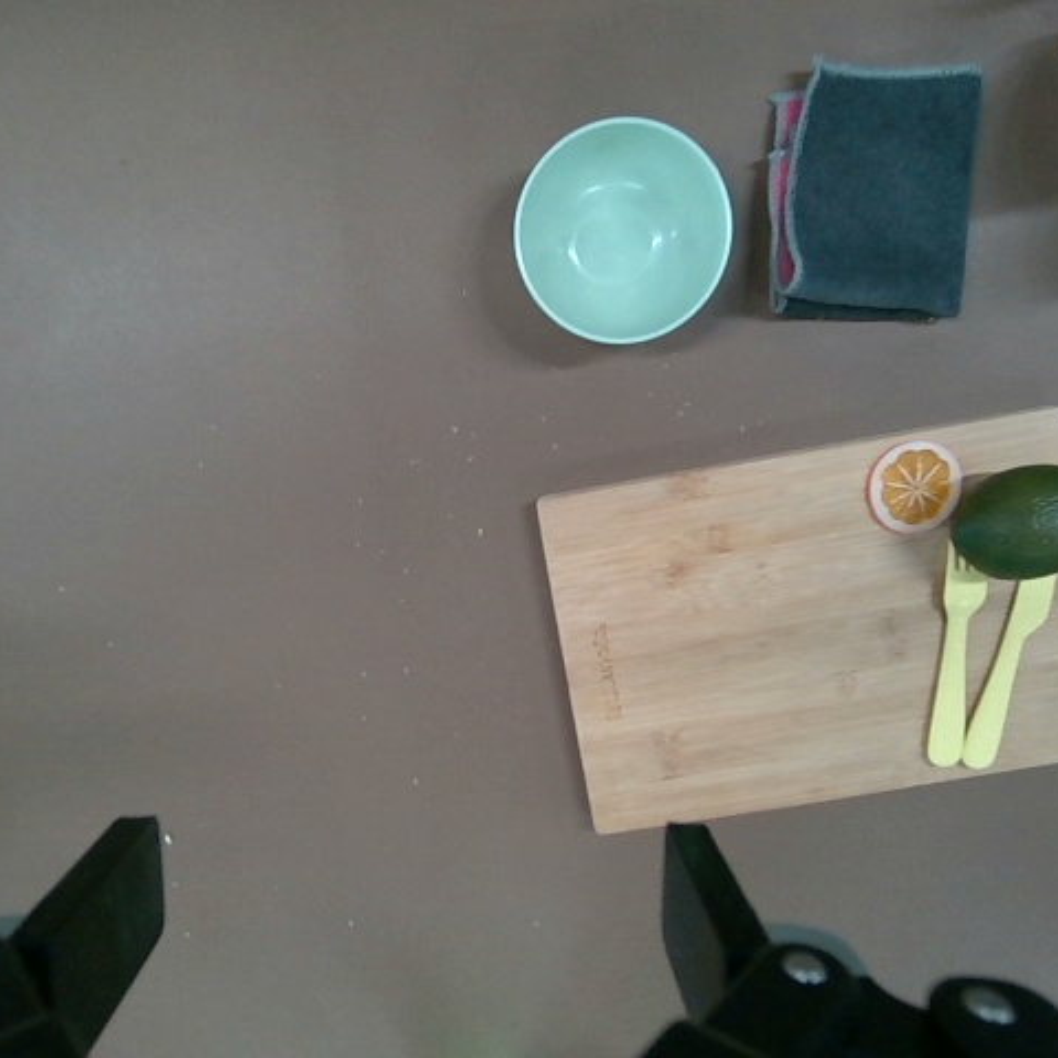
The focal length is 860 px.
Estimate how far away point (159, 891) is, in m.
0.157
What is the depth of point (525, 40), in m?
0.503
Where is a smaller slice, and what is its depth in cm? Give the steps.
Pixel: (915, 479)
Endpoints: (867, 487), (959, 487)
Size in the image = 959 - 867 = 92 px
Real size ≈ 5.7 cm
Depth = focal length × real size / size in the image = 860 × 5.7 / 92 = 53.3 cm
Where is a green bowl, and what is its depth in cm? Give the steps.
Pixel: (627, 208)
Endpoints: (622, 117), (622, 342)
Size in the image = 342 - 117 = 225 px
Real size ≈ 12.1 cm
Depth = focal length × real size / size in the image = 860 × 12.1 / 225 = 46.2 cm
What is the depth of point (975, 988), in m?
0.099
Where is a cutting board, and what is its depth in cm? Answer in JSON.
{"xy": [752, 629], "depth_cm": 55.5}
